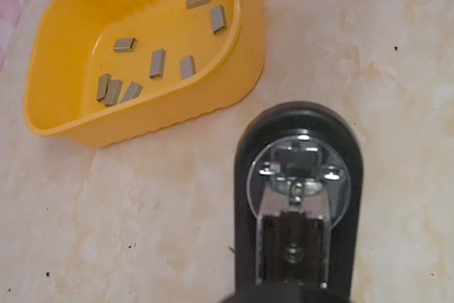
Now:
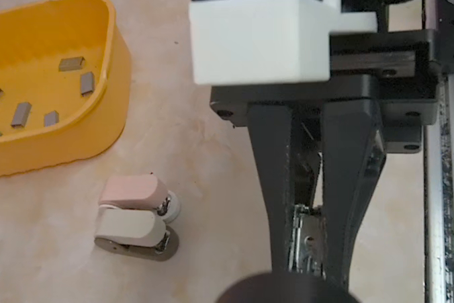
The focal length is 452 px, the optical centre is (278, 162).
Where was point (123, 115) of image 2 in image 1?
[262, 51]
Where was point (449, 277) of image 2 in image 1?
out of view
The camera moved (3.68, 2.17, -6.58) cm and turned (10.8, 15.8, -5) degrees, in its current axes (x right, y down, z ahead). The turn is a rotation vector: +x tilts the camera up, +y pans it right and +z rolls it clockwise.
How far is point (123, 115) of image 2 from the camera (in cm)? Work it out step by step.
Match in image 1: (262, 51)
Lens distortion: small, but non-square pixels can throw off triangulation
Estimated depth ≈ 44.1 cm
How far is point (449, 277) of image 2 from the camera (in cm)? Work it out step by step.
Match in image 1: out of view, so can't triangulate
Estimated depth ≈ 32.8 cm
